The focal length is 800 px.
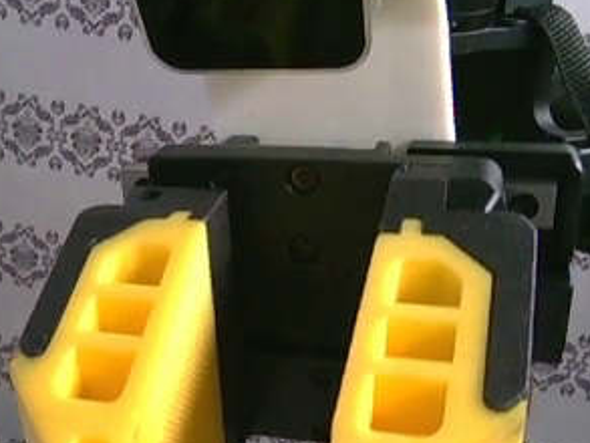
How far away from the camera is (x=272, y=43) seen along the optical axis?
15.0cm

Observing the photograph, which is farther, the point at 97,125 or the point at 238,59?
the point at 97,125

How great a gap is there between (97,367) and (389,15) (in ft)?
0.275

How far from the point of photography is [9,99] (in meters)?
0.753

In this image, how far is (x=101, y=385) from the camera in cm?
12.5

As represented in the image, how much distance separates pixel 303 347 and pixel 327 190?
0.038 metres

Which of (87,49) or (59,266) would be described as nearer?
(59,266)

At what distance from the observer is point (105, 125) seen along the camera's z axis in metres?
0.752

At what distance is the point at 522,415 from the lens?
0.106 metres

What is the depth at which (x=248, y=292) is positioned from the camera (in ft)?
0.567

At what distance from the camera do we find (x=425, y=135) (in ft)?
0.548

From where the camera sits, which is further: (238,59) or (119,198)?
(119,198)

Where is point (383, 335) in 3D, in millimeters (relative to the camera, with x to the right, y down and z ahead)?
(13, 17, 120)

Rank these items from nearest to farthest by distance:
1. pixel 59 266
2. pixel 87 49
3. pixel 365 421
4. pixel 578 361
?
pixel 365 421 < pixel 59 266 < pixel 87 49 < pixel 578 361

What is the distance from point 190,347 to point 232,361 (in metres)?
0.031

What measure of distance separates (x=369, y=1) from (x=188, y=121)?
24.08 inches

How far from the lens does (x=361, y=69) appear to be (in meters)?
0.160

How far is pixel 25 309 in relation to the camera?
0.827 metres

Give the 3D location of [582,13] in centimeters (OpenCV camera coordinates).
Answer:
(23.5, -16.9, 67.7)

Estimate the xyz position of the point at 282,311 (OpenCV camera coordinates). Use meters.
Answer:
(-0.003, 0.020, 0.173)

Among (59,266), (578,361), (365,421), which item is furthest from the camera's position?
(578,361)

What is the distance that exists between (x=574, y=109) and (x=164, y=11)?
0.150 metres

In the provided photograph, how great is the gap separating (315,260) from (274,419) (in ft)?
0.135
